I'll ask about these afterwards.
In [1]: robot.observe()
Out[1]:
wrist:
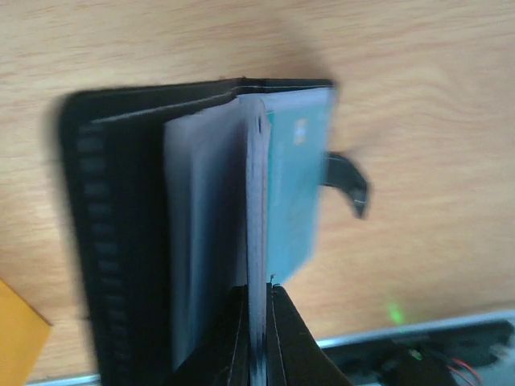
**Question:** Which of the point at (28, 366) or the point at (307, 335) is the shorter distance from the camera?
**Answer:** Closer: the point at (307, 335)

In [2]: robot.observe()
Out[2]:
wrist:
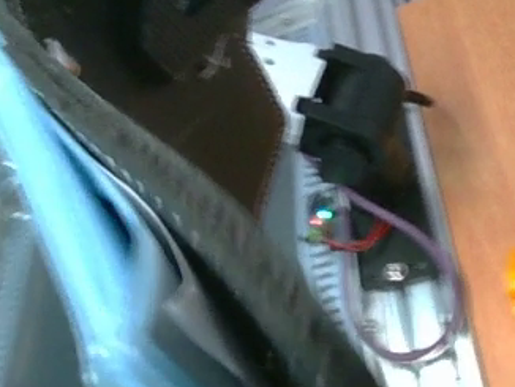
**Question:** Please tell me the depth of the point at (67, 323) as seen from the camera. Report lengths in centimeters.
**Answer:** I'd say 66.2 cm.

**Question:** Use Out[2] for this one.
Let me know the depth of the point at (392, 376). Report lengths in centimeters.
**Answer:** Estimated at 46.6 cm.

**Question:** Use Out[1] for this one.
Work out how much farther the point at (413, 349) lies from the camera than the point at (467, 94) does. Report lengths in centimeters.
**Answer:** 12.0 cm.

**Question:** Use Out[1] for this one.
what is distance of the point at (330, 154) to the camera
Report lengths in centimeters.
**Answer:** Looks like 18.5 cm.

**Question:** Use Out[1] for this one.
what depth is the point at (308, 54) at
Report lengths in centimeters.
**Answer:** Somewhere near 15.3 cm.

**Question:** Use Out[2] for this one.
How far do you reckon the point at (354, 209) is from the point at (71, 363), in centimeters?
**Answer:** Around 31.3 cm.

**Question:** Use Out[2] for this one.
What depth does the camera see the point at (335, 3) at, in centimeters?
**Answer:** About 71.7 cm.

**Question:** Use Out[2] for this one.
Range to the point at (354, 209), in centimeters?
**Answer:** 53.7 cm from the camera.

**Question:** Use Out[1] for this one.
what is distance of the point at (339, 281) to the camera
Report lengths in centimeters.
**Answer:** 25.0 cm from the camera.

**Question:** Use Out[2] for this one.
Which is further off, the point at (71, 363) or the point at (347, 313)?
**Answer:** That would be the point at (71, 363).

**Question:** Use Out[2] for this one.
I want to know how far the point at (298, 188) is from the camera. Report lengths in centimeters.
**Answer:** Estimated at 60.2 cm.

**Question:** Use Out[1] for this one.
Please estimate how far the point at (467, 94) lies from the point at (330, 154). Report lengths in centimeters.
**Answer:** It's about 8.0 cm.

